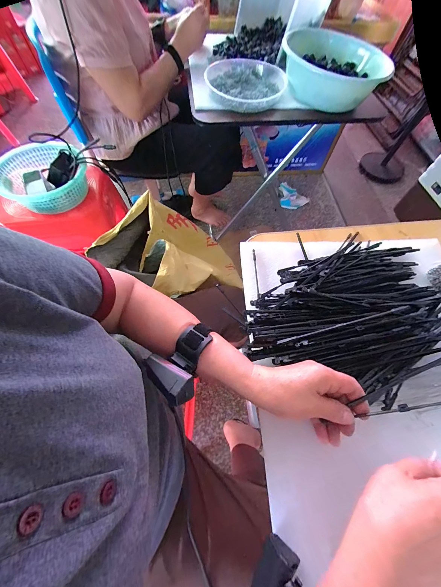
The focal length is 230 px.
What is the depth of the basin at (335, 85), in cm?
63.8
